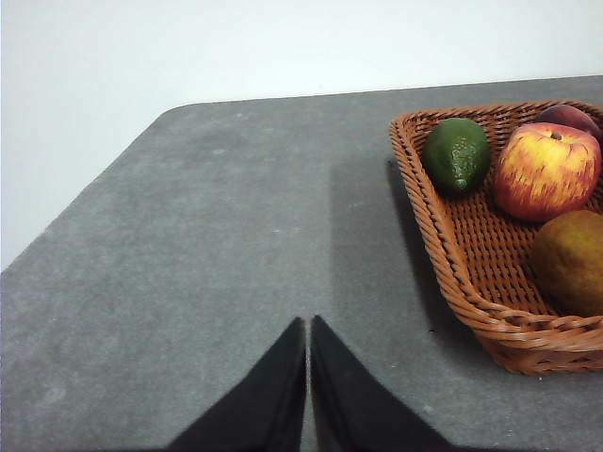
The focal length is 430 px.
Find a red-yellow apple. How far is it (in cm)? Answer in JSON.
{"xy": [547, 169], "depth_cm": 29.5}
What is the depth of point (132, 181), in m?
0.486
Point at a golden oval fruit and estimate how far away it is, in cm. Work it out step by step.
Position in the image: (572, 262)
Opposite edges: (565, 213), (565, 309)
Span in the image = 309 − 213 = 96 px
Actual span ≈ 5.8 cm
Depth = focal length × actual span ÷ span in the image = 430 × 5.8 ÷ 96 = 26.0 cm
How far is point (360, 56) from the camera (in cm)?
67.7
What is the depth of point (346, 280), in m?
0.315
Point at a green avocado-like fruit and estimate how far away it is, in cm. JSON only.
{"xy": [455, 154], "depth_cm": 34.8}
